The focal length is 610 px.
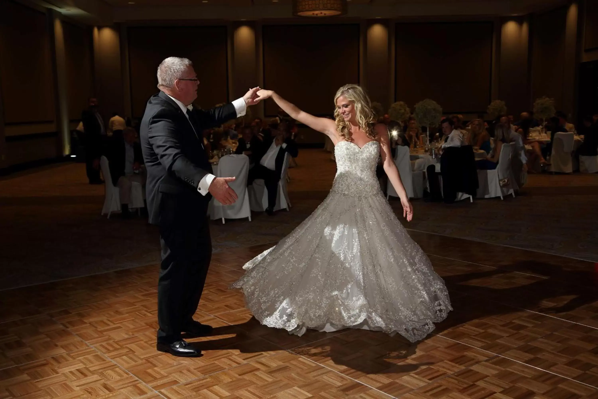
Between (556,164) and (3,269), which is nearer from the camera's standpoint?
(3,269)

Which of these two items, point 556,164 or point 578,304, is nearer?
point 578,304

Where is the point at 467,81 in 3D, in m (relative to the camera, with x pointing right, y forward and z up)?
(4.92, 17.83, 3.45)

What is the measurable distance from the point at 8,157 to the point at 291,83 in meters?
8.37

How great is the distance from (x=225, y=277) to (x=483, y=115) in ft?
47.5

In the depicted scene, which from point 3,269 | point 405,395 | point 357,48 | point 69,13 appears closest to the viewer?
point 405,395

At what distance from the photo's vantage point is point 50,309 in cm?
408

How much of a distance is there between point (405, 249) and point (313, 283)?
64 cm

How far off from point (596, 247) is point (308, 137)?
1301 cm

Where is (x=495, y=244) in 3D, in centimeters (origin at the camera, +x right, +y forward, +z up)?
(187, 579, -42)

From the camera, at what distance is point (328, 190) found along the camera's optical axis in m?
9.34

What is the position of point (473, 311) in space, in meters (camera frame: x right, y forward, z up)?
(1.11, 3.89, -0.71)

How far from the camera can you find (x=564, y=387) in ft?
9.21

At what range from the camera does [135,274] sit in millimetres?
4934

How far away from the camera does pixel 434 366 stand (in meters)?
3.06

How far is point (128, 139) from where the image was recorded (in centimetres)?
762

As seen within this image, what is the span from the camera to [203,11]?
16.7m

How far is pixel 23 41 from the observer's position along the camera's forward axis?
42.9 ft

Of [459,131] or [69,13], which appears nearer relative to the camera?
[459,131]

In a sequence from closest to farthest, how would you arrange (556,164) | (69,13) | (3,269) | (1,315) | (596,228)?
(1,315), (3,269), (596,228), (556,164), (69,13)

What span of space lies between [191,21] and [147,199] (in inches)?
596

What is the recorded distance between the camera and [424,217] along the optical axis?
7254 mm

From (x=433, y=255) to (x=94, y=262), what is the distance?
118 inches
